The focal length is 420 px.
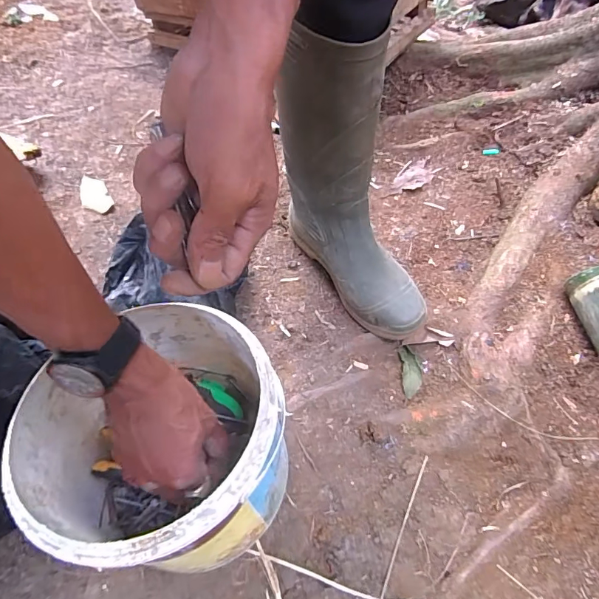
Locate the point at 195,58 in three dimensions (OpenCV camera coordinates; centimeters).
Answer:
(-5.2, -12.3, 21.5)

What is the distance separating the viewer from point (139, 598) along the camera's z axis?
0.418 meters

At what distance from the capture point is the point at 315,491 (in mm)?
459

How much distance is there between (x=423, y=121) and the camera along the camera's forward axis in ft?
2.614

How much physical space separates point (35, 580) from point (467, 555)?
40.8cm

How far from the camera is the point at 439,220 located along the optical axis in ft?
2.172

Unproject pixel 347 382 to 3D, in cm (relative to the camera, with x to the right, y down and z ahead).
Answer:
(6.0, 9.9, 51.8)

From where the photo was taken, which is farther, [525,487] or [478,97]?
[478,97]

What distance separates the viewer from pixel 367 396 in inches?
20.24

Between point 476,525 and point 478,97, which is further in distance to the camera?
point 478,97

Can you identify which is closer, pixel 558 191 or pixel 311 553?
pixel 311 553

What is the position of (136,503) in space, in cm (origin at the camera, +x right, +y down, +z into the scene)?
(-15.1, 19.0, 42.3)

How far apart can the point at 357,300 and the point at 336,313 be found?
5.0 centimetres

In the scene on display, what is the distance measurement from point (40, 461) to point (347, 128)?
376mm

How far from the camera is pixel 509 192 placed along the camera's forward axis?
2.173ft

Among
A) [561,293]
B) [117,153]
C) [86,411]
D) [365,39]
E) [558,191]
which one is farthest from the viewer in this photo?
[117,153]

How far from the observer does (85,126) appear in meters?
0.835

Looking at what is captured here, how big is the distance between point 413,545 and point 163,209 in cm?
39.8

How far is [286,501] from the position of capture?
1.482ft

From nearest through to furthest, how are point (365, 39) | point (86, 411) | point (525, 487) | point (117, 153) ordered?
1. point (365, 39)
2. point (86, 411)
3. point (525, 487)
4. point (117, 153)

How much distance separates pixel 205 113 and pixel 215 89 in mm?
13

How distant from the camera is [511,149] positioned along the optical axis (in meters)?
0.698

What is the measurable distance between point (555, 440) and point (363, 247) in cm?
31.1
